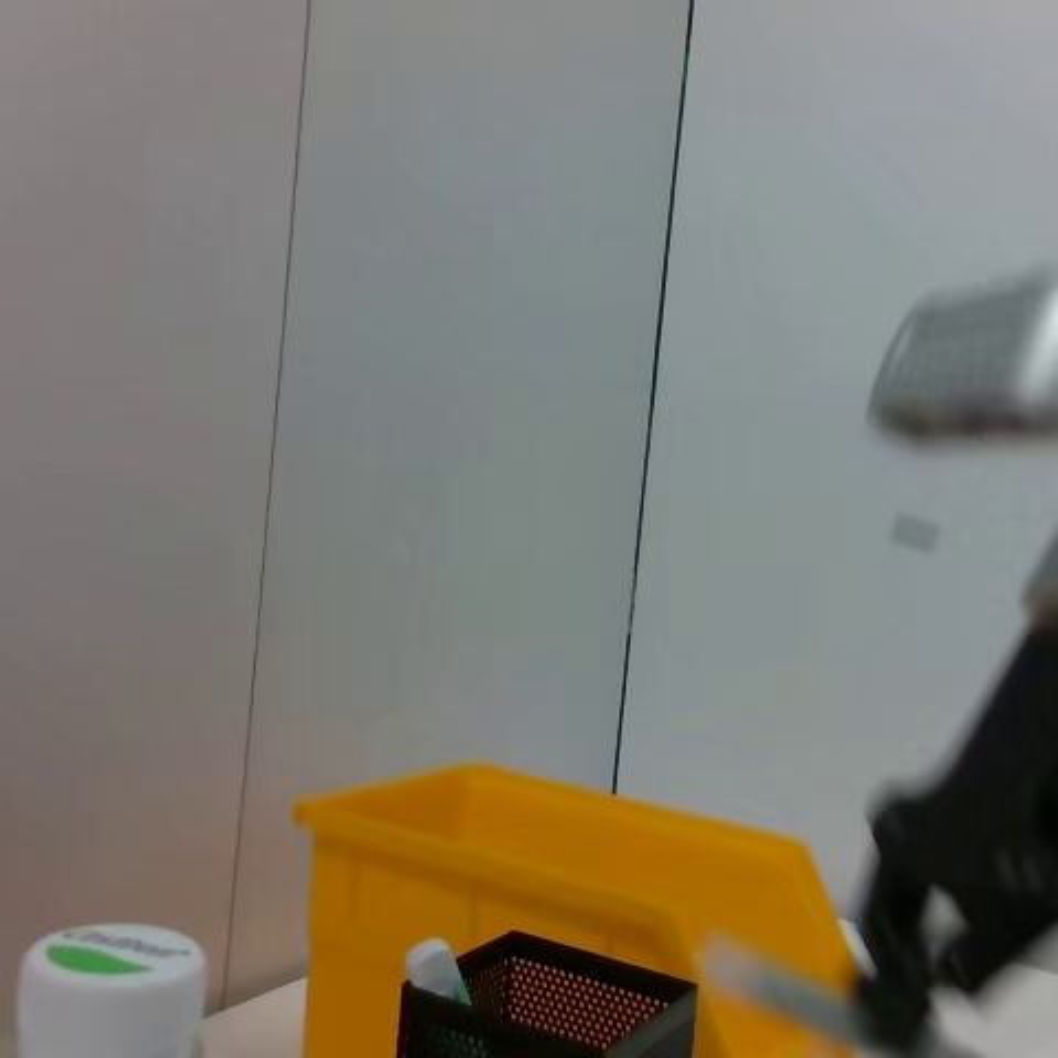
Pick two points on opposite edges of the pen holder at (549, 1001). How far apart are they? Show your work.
Actual span: about 9.5 cm
Opposite edges: (402, 995), (695, 995)
Span in pixels = 695 - 402 = 293 px
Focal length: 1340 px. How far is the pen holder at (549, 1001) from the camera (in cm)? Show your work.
Distance from the camera = focal length * actual span / span in pixels = 1340 * 9.5 / 293 = 43.4 cm
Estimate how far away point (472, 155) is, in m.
0.77
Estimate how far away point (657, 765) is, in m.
0.98
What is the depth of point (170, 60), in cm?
57.6
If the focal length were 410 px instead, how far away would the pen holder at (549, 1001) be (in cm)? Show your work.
Distance from the camera = focal length * actual span / span in pixels = 410 * 9.5 / 293 = 13.3 cm
